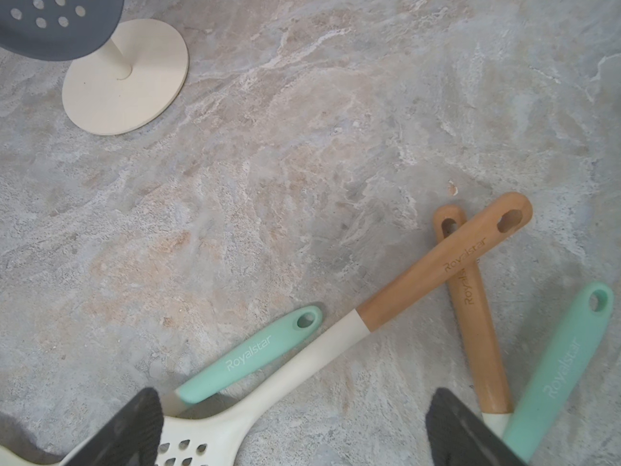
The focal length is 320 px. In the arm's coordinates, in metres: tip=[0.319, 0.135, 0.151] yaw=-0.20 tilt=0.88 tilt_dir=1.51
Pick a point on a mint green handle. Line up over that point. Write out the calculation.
Mint green handle: pixel (566, 357)
Going straight down, the gripper lands at: (325, 382)
Gap right in the image: about 0.142 m
Gap up in the image: about 0.015 m
Image right, in the arm's axes = (cos(yaw), sin(yaw)) = (cos(-0.20), sin(-0.20)) = (0.980, -0.199)
Image up, in the arm's axes = (-sin(yaw), cos(yaw)) = (0.199, 0.980)
Move = gap right * image right + gap up * image up = 0.142 * (0.980, -0.199) + 0.015 * (0.199, 0.980) = (0.142, -0.014) m
Goal = tip + move = (0.319, 0.135) + (0.142, -0.014) = (0.461, 0.121) m
Length of the move = sqrt(0.142^2 + (-0.014)^2) = 0.143 m
Lined up already (within 0.02 m)? 0.143 >= 0.02, so no
